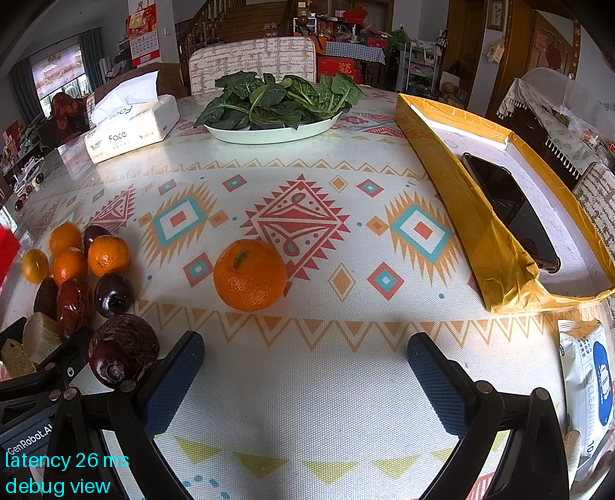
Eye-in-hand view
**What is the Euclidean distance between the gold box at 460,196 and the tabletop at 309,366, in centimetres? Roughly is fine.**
It comes to 15cm.

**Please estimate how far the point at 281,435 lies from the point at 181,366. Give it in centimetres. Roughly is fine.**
Somewhere around 5cm.

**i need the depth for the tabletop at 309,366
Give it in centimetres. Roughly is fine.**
About 10cm from the camera.

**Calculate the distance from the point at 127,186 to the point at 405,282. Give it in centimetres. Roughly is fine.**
They're about 28cm apart.

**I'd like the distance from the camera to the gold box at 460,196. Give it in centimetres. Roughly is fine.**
I'd estimate 15cm.

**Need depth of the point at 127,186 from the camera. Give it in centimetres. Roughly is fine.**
The camera is 21cm from the point at 127,186.

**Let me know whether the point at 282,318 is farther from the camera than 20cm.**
No.

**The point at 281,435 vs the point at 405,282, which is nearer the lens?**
The point at 281,435 is closest.

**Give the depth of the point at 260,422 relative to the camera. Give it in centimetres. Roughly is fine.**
Approximately 9cm.

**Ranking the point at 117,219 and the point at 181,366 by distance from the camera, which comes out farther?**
The point at 117,219, I'd say.

